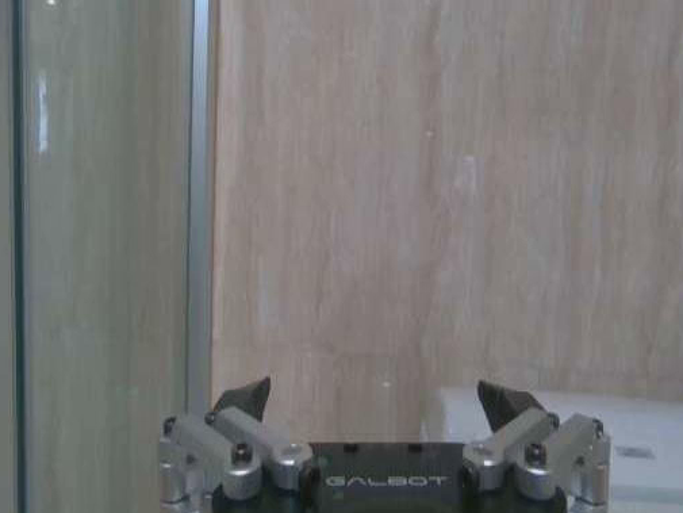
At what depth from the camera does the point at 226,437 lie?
151 mm

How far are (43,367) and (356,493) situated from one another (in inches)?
31.78

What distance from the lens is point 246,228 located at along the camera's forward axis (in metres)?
0.751

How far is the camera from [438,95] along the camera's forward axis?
0.723 meters

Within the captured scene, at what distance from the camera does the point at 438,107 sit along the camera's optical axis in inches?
28.49

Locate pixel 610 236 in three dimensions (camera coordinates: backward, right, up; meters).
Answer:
(-0.720, 0.460, 0.026)

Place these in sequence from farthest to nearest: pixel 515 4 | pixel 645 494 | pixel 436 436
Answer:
1. pixel 515 4
2. pixel 436 436
3. pixel 645 494

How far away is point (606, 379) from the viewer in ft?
2.410

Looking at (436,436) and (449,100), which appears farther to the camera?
(449,100)

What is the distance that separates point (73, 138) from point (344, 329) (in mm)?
510

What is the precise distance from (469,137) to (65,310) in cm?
71.6

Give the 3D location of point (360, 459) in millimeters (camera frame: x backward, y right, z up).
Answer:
(-140, 6, -49)

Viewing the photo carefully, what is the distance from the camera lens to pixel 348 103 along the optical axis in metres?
0.733

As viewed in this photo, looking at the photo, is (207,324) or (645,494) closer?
(645,494)

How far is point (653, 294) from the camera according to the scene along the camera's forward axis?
72.3cm

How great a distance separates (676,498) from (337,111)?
1.964 ft

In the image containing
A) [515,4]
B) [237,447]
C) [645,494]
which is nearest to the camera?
[237,447]

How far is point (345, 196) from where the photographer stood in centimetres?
73.8

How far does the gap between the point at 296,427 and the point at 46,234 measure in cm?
48.5

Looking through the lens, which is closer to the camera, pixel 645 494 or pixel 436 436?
pixel 645 494

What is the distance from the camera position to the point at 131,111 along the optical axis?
2.392ft

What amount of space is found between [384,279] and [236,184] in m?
0.281

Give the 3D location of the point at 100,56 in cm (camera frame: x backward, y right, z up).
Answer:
(-73.3, -39.8, 24.8)
